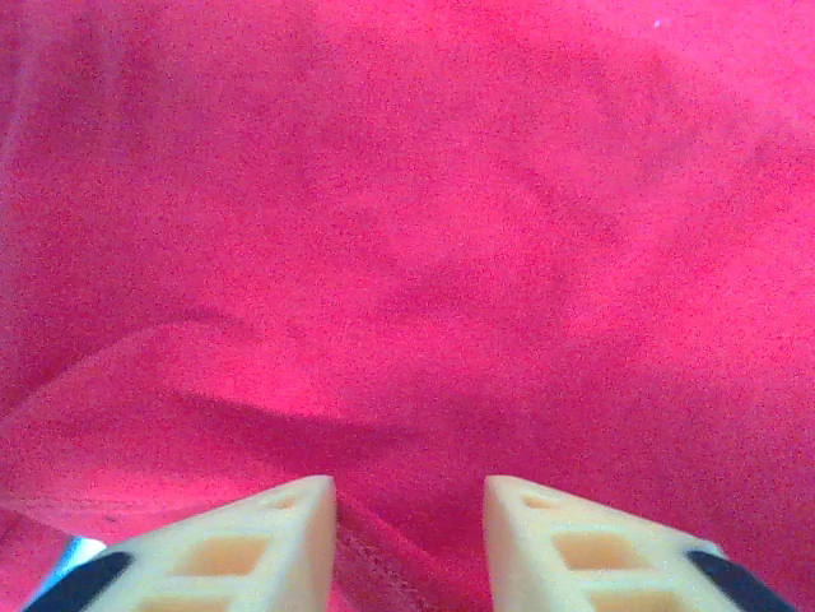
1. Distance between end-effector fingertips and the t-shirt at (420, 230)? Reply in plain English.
From the end effector fingertips to the t-shirt at (420, 230) it is 0.078 m.
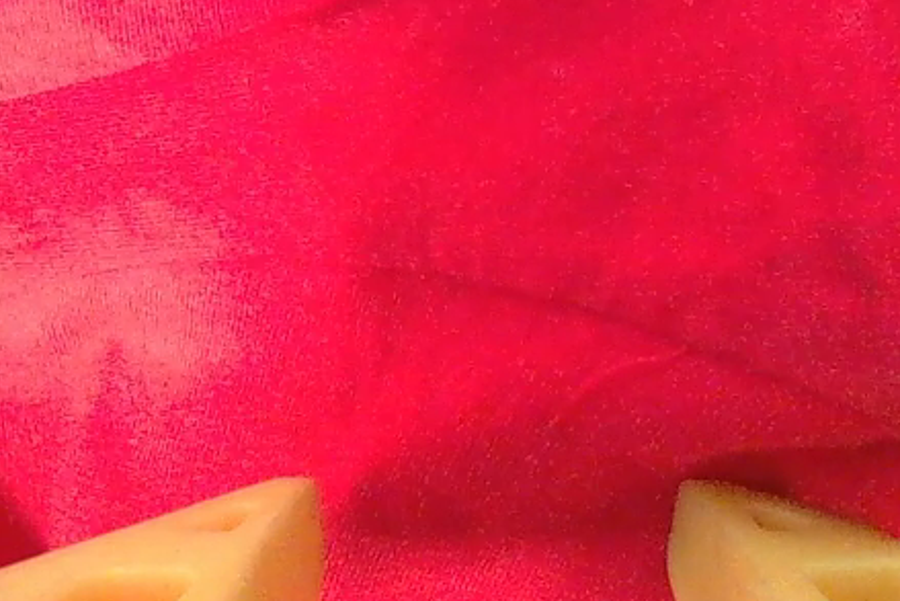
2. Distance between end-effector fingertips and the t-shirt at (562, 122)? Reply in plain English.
From the end effector fingertips to the t-shirt at (562, 122) it is 0.046 m.
